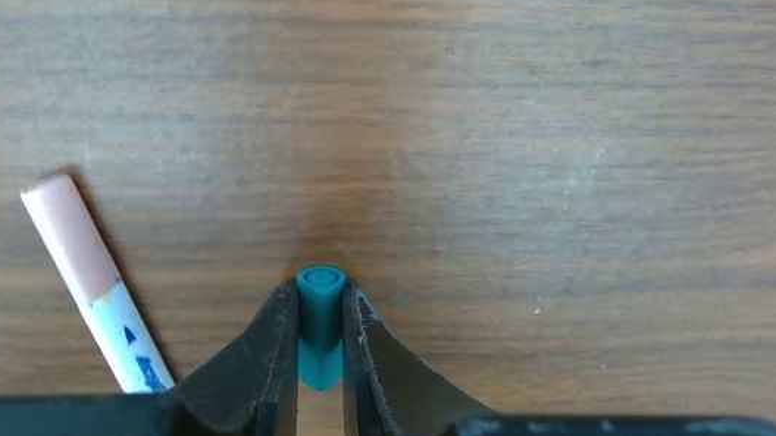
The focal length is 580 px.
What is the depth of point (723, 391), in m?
0.158
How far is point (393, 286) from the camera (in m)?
0.149
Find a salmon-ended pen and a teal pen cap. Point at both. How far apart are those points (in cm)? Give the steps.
Salmon-ended pen: pixel (55, 206), depth ≈ 13.5 cm
Teal pen cap: pixel (319, 284), depth ≈ 13.8 cm
Offset across the image ≈ 6.5 cm
Depth offset = 13.8 - 13.5 = 0.3 cm
Distance = √(offset across the image² + depth offset²) = √(6.5² + 0.3²) = 6.5 cm
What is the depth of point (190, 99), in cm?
13.1
